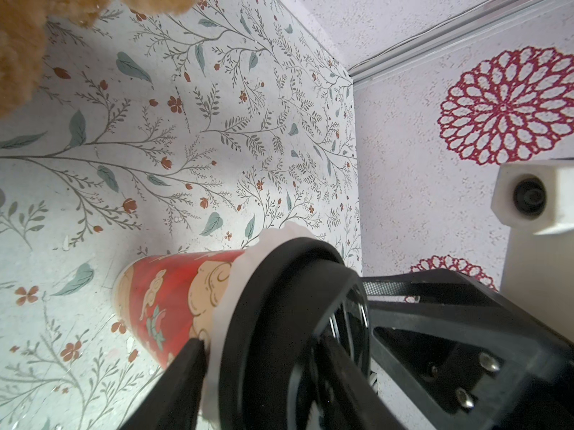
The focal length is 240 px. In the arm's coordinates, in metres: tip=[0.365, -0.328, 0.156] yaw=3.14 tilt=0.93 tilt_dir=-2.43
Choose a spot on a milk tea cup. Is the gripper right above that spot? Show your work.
Milk tea cup: pixel (169, 298)
Where the gripper would land: (134, 288)
Gap right in the image ≈ -0.015 m, after correcting for the viewing angle (in raw pixels, the point is right of the landing spot)
Gap up in the image ≈ 0.012 m, after correcting for the viewing angle (in raw pixels, the point is below the landing spot)
Image right, in the arm's axes = (cos(yaw), sin(yaw)) = (cos(3.14), sin(3.14)) = (-1.000, 0.002)
Image up, in the arm's axes = (-sin(yaw), cos(yaw)) = (-0.002, -1.000)
Move = gap right * image right + gap up * image up = -0.015 * (-1.000, 0.002) + 0.012 * (-0.002, -1.000) = (0.015, -0.012) m
Target = tip + move = (0.365, -0.328) + (0.015, -0.012) = (0.380, -0.340) m
Distance to move = sqrt(0.015^2 + (-0.012)^2) = 0.019 m
Lined up (within 0.02 m)? 0.019 < 0.02, so yes
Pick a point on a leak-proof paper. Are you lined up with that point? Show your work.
Leak-proof paper: pixel (248, 263)
Where the gripper would land: (134, 288)
Gap right in the image ≈ -0.006 m, after correcting for the viewing angle (in raw pixels, the point is right of the landing spot)
Gap up in the image ≈ 0.031 m
Image right, in the arm's axes = (cos(yaw), sin(yaw)) = (cos(3.14), sin(3.14)) = (-1.000, 0.002)
Image up, in the arm's axes = (-sin(yaw), cos(yaw)) = (-0.002, -1.000)
Move = gap right * image right + gap up * image up = -0.006 * (-1.000, 0.002) + 0.031 * (-0.002, -1.000) = (0.006, -0.031) m
Target = tip + move = (0.365, -0.328) + (0.006, -0.031) = (0.371, -0.359) m
Distance to move = sqrt(0.006^2 + (-0.031)^2) = 0.032 m
Lined up (within 0.02 m)? 0.032 >= 0.02, so no
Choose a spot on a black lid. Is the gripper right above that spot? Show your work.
Black lid: pixel (274, 298)
Where the gripper would land: (134, 288)
Gap right in the image ≈ -0.005 m, after correcting for the viewing angle (in raw pixels, the point is right of the landing spot)
Gap up in the image ≈ 0.021 m, after correcting for the viewing angle (in raw pixels, the point is below the landing spot)
Image right, in the arm's axes = (cos(yaw), sin(yaw)) = (cos(3.14), sin(3.14)) = (-1.000, 0.002)
Image up, in the arm's axes = (-sin(yaw), cos(yaw)) = (-0.002, -1.000)
Move = gap right * image right + gap up * image up = -0.005 * (-1.000, 0.002) + 0.021 * (-0.002, -1.000) = (0.005, -0.021) m
Target = tip + move = (0.365, -0.328) + (0.005, -0.021) = (0.370, -0.349) m
Distance to move = sqrt(0.005^2 + (-0.021)^2) = 0.022 m
Lined up (within 0.02 m)? 0.022 >= 0.02, so no
